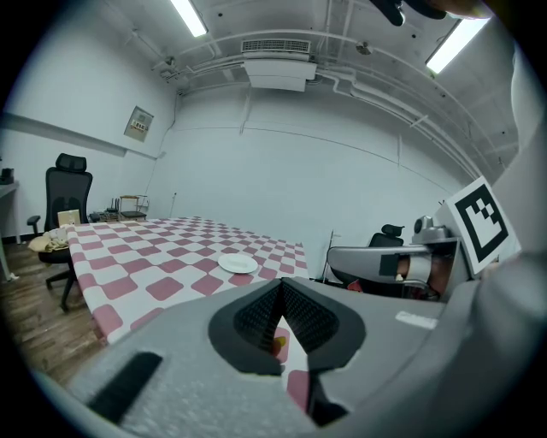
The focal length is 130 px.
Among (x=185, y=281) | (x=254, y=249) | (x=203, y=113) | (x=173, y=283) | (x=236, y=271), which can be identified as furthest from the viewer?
(x=203, y=113)

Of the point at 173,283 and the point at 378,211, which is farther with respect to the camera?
the point at 378,211

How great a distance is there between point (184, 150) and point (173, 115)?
1062 mm

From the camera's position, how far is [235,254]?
549 mm

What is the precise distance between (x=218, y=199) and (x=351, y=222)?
203.3 centimetres

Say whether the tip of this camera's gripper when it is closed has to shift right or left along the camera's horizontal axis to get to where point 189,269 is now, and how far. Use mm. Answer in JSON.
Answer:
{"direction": "left", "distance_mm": 290}

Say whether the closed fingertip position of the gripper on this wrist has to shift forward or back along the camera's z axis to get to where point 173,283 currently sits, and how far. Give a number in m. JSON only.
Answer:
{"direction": "forward", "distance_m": 0.156}

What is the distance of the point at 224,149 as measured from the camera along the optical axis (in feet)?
6.108

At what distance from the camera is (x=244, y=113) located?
1766 millimetres

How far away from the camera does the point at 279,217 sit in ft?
5.975

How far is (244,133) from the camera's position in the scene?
1.816m

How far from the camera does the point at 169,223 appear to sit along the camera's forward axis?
0.705 metres

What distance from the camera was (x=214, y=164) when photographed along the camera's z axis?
189.1 cm

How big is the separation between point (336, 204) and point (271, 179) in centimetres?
99.3

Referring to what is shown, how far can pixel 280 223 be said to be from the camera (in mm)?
1823

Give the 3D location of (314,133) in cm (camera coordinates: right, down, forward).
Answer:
(57.3, -125.6, 170.4)

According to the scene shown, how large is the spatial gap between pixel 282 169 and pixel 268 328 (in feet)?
6.121

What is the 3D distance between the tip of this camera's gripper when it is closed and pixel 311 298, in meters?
0.035

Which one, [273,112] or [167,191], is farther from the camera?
[167,191]

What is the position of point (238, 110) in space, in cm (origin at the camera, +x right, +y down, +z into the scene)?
(-65.3, -184.1, 180.8)

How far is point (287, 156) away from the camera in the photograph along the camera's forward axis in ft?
5.788

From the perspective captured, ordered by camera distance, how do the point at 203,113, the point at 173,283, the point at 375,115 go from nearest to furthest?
the point at 173,283
the point at 375,115
the point at 203,113

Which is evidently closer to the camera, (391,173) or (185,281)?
(185,281)

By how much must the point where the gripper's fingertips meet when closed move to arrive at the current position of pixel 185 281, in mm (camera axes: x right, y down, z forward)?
(-260, 124, 185)

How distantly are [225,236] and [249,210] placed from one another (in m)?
1.100

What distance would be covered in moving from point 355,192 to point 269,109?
188.5 centimetres

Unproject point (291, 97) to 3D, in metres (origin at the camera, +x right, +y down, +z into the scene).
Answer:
(0.239, -2.009, 1.705)
